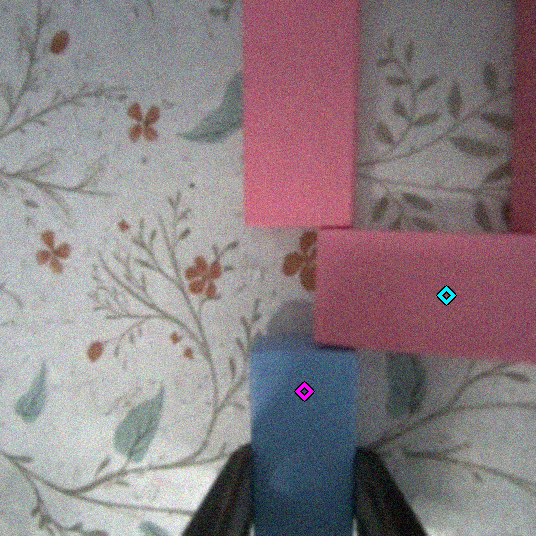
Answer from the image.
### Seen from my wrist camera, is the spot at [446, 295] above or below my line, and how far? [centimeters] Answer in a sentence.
I'd say 5.1 cm up.

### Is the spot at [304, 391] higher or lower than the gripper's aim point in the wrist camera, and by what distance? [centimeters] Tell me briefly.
Should be 2.5 cm up.

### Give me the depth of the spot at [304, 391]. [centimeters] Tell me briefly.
Around 8.7 cm.

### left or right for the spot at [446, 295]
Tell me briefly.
Right for the spot at [446, 295].

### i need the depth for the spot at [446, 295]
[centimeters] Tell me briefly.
Depth: 7.8 cm.

